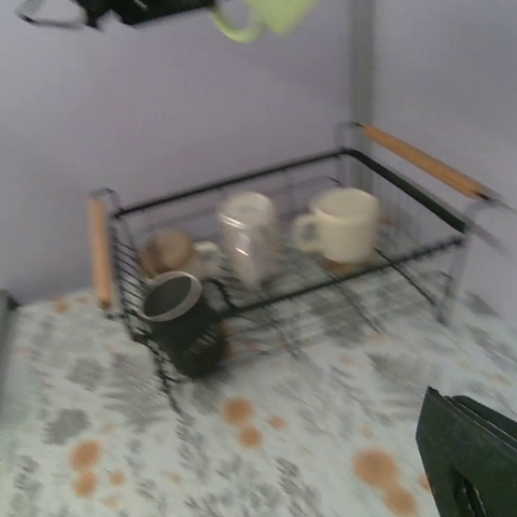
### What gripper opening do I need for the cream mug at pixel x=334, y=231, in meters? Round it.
0.12 m

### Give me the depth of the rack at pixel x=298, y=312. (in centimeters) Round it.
71 cm

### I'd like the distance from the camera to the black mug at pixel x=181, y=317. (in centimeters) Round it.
53 cm

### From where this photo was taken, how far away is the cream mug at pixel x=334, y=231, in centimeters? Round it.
71 cm

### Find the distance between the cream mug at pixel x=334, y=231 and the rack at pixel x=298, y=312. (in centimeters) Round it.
14 cm

